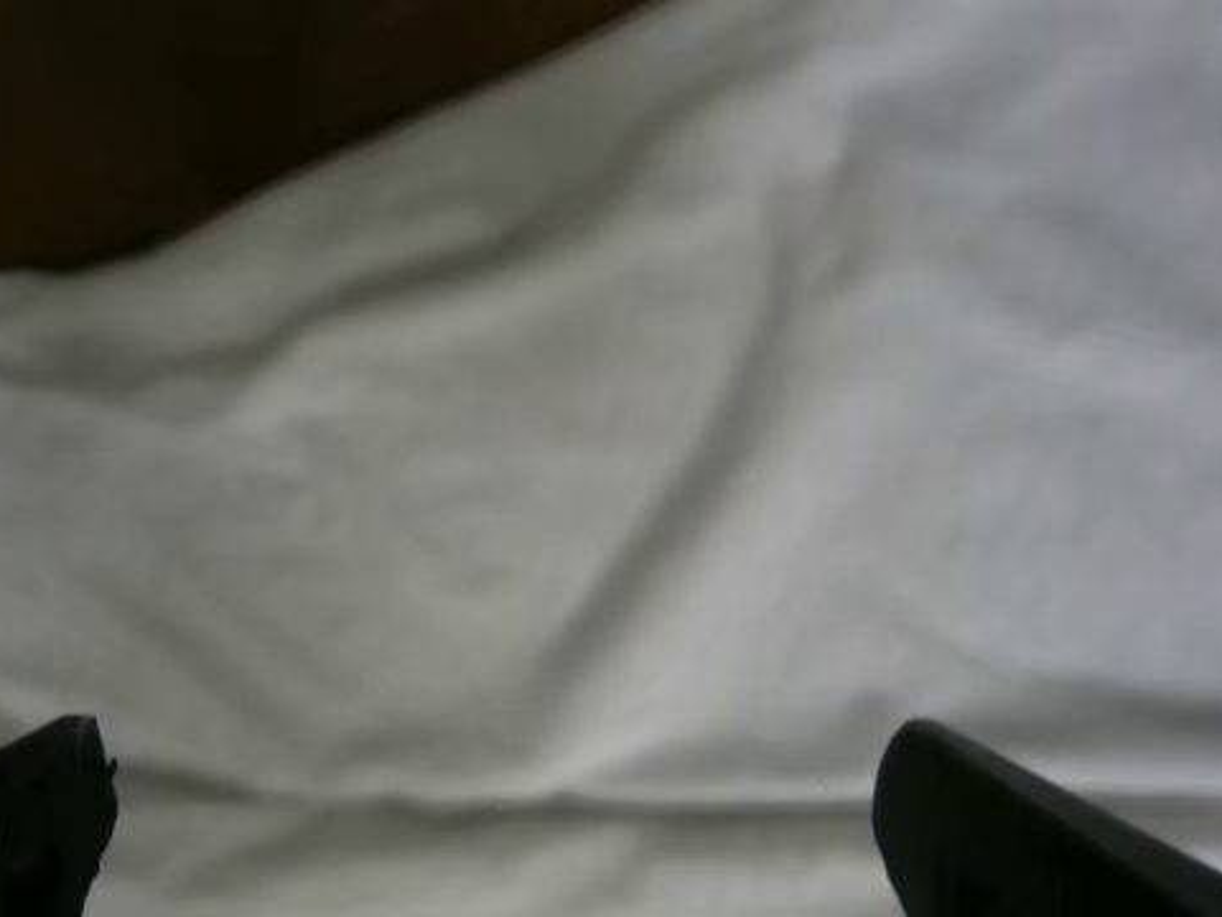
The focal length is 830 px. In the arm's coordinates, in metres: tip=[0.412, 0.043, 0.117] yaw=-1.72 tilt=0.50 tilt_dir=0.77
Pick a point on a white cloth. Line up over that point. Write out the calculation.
White cloth: at (709, 424)
Going straight down, the gripper lands at: (693, 537)
Gap right in the image ≈ 0.003 m
Gap up in the image ≈ 0.029 m
Image right, in the arm's axes = (cos(yaw), sin(yaw)) = (cos(-1.72), sin(-1.72)) = (-0.149, -0.989)
Image up, in the arm's axes = (-sin(yaw), cos(yaw)) = (0.989, -0.149)
Move = gap right · image right + gap up · image up = 0.003 · (-0.149, -0.989) + 0.029 · (0.989, -0.149) = (0.028, -0.007) m
Goal = tip + move = (0.412, 0.043) + (0.028, -0.007) = (0.440, 0.036) m
Length of the move = √(0.028² + (-0.007)²) = 0.029 m
Lined up to begin with (within 0.02 m)? 0.029 ≥ 0.02, so no
